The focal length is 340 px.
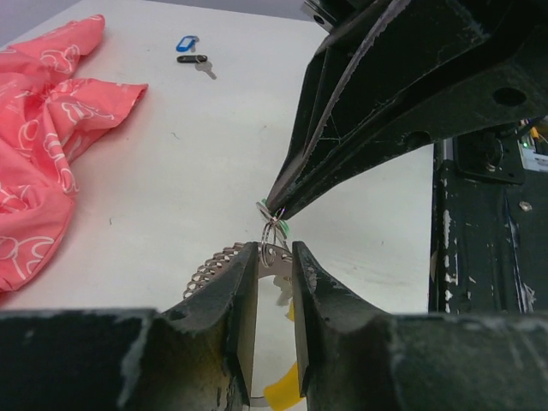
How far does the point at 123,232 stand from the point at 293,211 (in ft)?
0.747

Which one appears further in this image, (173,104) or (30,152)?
(173,104)

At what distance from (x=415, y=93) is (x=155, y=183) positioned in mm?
314

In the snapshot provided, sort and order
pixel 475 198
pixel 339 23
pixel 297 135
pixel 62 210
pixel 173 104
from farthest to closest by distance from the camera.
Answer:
pixel 173 104, pixel 475 198, pixel 62 210, pixel 297 135, pixel 339 23

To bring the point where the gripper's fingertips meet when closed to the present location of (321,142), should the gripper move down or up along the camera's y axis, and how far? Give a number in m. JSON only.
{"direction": "up", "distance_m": 0.043}

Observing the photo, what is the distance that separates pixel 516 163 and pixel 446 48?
0.363 meters

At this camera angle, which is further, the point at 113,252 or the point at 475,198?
the point at 475,198

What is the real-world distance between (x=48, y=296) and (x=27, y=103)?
9.29 inches

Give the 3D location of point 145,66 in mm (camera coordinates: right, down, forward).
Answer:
(-207, -215, 515)

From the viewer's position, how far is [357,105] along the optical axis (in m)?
0.113

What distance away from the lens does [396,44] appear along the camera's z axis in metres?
0.089

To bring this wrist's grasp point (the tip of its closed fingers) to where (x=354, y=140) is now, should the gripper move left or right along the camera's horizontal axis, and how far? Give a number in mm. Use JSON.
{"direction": "right", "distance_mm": 31}

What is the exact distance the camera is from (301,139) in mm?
165

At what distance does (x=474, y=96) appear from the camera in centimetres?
9.1

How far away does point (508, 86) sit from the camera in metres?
0.084

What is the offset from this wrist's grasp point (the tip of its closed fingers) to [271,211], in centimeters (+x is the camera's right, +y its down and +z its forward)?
(-0.1, -1.6, 1.4)

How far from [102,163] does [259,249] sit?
0.982 feet

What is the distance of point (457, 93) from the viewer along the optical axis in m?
0.093

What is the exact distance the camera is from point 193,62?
1.707ft

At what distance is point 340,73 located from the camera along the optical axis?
0.469 ft

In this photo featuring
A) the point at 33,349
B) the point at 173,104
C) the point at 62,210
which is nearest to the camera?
the point at 33,349

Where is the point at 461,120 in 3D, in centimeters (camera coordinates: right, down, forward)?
(5.6, -2.6, 10.1)

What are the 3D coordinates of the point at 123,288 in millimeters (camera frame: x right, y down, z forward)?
(-134, 72, 286)

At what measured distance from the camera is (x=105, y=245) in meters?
0.313

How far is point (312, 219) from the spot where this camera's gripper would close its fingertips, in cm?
18.6

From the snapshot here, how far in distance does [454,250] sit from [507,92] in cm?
25.6

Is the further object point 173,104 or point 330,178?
point 173,104
